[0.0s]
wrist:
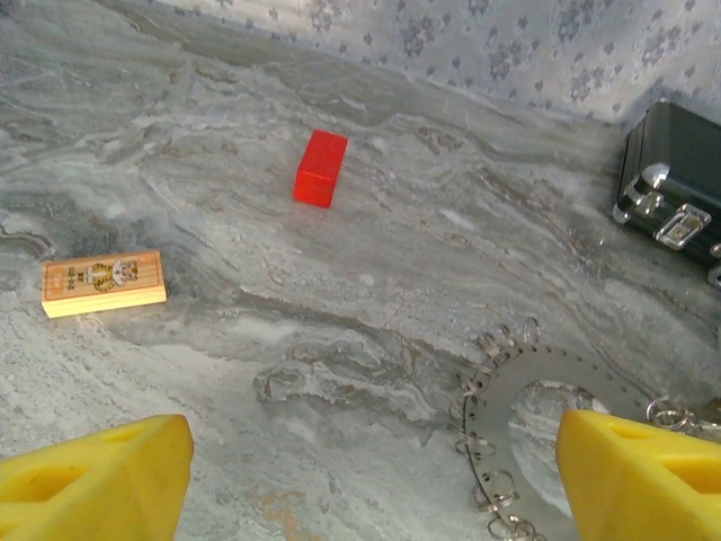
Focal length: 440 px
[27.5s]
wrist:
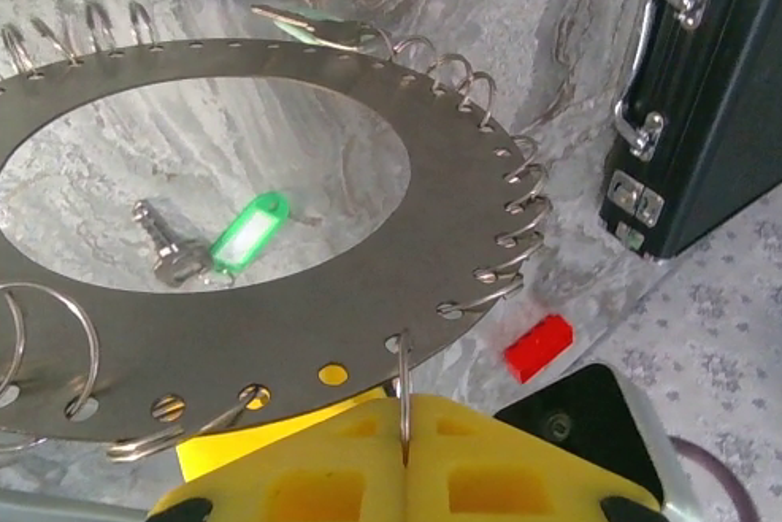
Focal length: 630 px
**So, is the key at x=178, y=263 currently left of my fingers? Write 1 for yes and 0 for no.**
1

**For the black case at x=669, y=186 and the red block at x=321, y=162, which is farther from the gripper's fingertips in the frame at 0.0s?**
The black case

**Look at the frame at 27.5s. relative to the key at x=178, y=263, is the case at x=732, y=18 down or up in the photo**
Up

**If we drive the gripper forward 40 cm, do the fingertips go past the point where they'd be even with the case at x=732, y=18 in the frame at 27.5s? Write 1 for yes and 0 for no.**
1

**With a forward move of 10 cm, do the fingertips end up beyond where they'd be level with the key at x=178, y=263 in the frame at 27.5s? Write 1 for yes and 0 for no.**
0

